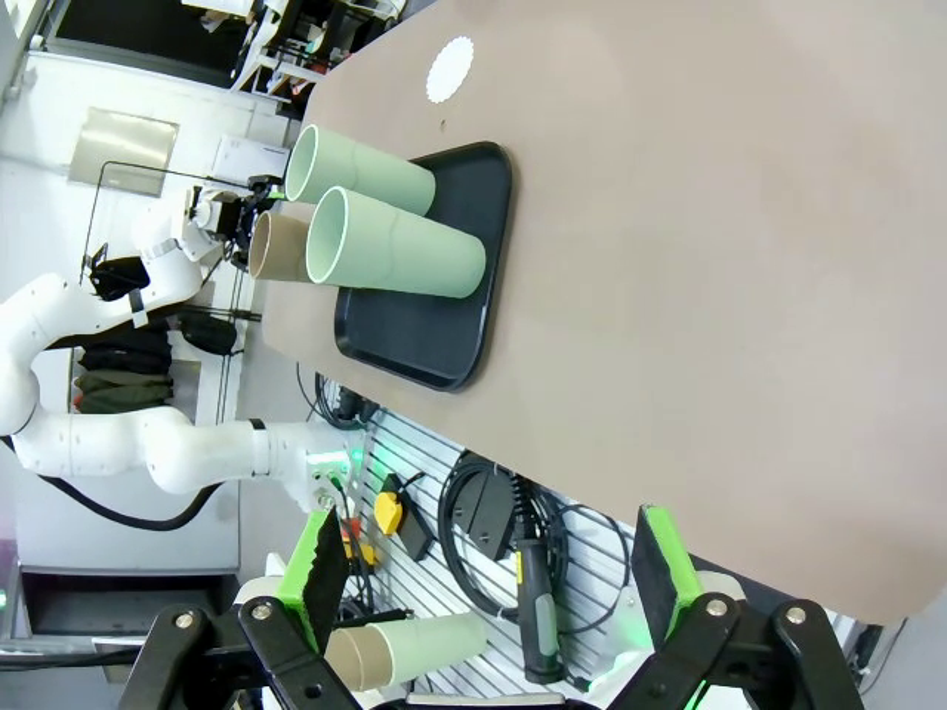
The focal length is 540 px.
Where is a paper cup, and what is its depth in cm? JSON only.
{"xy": [366, 243], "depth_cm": 43.2}
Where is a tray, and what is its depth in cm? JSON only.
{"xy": [425, 339], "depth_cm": 59.9}
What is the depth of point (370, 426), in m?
0.973
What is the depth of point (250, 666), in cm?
9.3
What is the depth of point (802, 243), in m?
0.290
